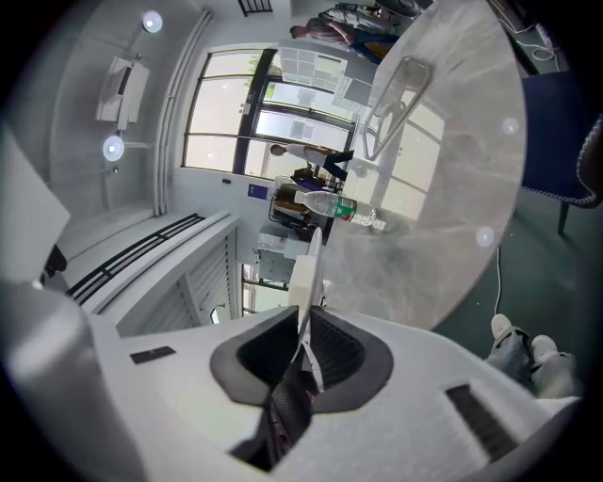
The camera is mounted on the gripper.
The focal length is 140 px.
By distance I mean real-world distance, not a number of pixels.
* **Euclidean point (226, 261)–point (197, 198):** 2.0 m
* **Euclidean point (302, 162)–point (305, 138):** 0.6 m
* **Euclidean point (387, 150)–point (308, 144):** 3.5 m
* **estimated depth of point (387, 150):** 0.4 m
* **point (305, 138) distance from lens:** 3.2 m
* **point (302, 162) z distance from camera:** 3.4 m
